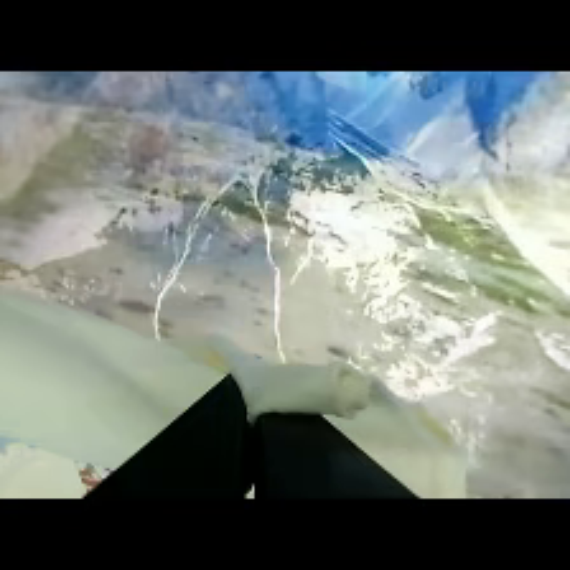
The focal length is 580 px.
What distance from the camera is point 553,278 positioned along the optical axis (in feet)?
1.198

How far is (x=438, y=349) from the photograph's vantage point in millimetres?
375

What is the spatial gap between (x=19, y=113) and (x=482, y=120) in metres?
0.337

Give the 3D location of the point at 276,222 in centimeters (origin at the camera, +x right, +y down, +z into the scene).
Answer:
(2.0, -6.6, 40.6)

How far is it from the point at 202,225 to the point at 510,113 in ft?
0.692

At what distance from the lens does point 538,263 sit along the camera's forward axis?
1.205 feet

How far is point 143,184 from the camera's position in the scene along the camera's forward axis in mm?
425

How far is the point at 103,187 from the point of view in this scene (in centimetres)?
42.9

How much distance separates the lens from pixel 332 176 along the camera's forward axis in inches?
15.69

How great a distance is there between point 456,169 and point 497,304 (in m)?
0.091

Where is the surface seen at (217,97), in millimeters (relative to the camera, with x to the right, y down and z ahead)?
(-21, -157, 418)

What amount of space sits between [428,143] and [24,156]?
0.968 ft

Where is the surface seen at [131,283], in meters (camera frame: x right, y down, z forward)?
(-0.081, -0.023, 0.405)

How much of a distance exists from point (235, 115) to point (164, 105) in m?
0.055

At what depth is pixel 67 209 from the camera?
0.428 m

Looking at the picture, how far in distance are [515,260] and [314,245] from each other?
0.128m

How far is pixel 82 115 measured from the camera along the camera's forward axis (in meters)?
0.442

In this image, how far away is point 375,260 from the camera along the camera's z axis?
0.390m
